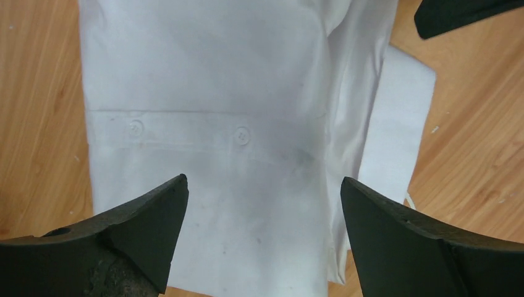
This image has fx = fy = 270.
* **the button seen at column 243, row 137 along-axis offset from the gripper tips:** 3.9 centimetres
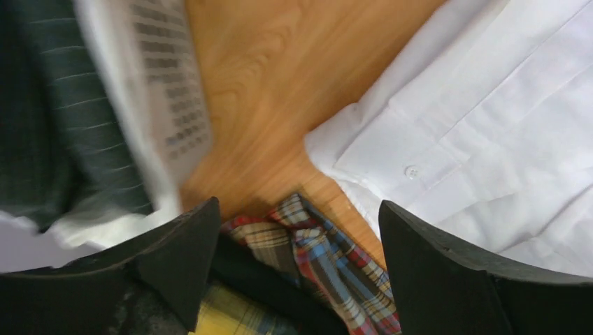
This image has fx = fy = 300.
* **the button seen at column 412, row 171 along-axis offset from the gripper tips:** 5.7 centimetres
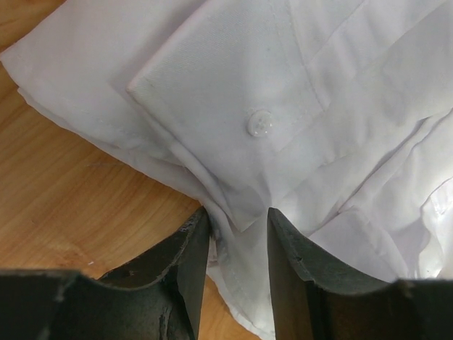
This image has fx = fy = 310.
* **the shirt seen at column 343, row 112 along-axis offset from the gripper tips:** 3.4 centimetres
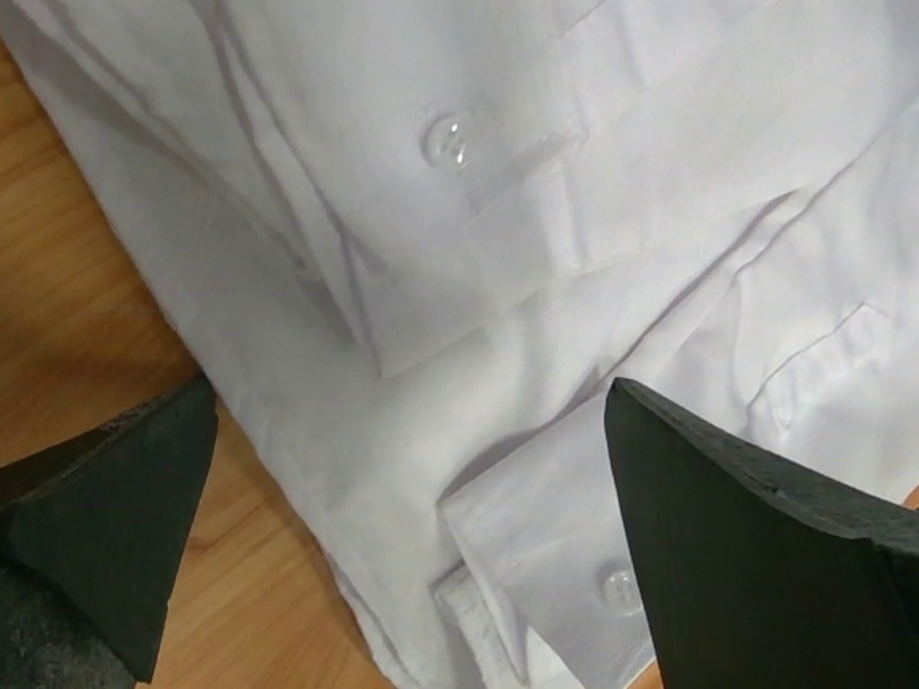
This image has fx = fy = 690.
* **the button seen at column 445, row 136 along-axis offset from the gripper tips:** 3.4 centimetres
